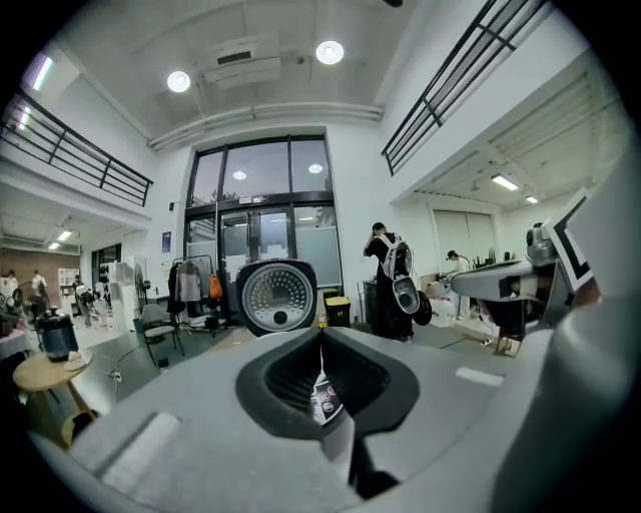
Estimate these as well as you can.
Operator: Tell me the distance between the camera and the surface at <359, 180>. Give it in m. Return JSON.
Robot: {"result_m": 2.93}
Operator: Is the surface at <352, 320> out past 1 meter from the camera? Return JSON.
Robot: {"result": true}
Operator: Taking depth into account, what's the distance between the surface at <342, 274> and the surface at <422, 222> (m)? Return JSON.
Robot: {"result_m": 2.16}
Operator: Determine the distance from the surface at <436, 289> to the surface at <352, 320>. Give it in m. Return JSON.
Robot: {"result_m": 1.84}
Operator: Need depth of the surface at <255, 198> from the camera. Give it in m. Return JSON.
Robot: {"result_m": 2.93}
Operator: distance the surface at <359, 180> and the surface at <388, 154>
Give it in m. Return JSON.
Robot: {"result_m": 1.02}
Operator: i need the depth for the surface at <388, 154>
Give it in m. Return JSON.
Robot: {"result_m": 2.88}
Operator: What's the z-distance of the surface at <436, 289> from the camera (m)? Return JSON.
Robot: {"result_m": 2.58}
